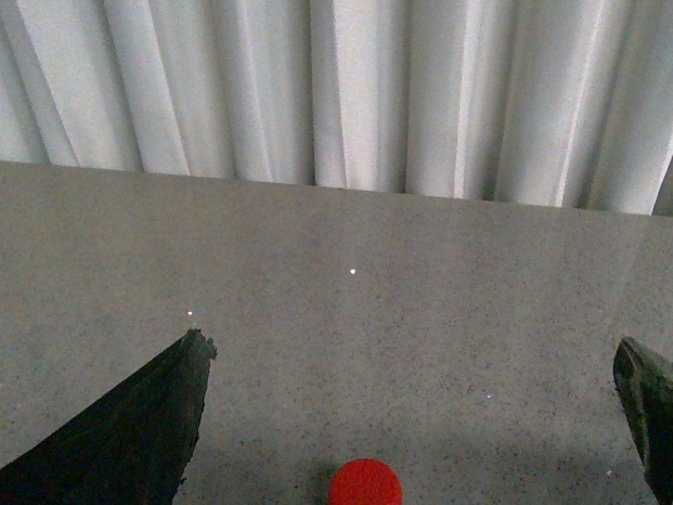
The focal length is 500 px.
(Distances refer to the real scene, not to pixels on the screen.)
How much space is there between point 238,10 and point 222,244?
27.7cm

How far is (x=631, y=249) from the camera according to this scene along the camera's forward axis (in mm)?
578

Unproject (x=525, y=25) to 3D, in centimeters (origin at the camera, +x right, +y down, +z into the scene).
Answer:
(22.3, -26.7, 57.0)

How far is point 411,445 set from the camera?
0.36 metres

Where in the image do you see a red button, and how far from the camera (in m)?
(366, 495), 0.258 m

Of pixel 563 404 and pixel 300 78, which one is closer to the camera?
pixel 563 404

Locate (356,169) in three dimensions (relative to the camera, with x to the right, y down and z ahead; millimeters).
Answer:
(28, -115, 691)

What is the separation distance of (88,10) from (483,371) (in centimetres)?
63.5

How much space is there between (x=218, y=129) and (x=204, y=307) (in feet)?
1.01

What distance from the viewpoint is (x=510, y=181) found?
676mm

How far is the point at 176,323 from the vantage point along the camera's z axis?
18.95 inches

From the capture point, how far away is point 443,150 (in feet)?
2.14

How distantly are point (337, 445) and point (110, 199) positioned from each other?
20.22 inches

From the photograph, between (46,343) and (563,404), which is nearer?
(563,404)

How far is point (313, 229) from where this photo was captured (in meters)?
0.63

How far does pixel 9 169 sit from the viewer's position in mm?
800

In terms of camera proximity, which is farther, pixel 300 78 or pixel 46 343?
pixel 300 78

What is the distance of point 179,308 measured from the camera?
19.74 inches
